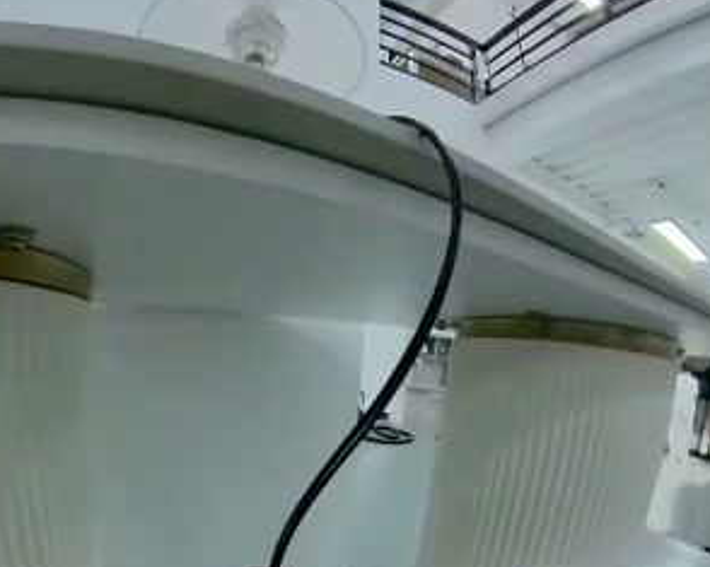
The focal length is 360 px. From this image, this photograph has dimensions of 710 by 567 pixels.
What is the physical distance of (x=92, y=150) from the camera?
0.307 feet

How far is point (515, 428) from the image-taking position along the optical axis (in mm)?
342

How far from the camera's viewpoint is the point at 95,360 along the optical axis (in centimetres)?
49.4

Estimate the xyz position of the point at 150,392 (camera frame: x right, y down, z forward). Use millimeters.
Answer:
(-337, 165, 525)

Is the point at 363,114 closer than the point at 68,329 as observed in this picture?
Yes

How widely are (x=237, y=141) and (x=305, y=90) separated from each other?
0.086 ft

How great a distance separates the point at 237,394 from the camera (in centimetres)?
59.1

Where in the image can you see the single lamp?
(259,20)

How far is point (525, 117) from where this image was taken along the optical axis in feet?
9.092

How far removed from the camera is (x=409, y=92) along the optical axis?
9.447 feet

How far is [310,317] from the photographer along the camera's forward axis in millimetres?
653

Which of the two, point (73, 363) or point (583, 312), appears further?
point (583, 312)

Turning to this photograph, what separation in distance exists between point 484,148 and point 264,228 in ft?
10.928

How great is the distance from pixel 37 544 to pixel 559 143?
3355mm

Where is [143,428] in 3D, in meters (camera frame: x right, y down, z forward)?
(-0.352, 0.225, 0.507)

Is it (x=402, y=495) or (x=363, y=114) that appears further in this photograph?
(x=402, y=495)

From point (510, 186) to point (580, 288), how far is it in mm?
104

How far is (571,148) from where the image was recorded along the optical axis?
9.558 ft
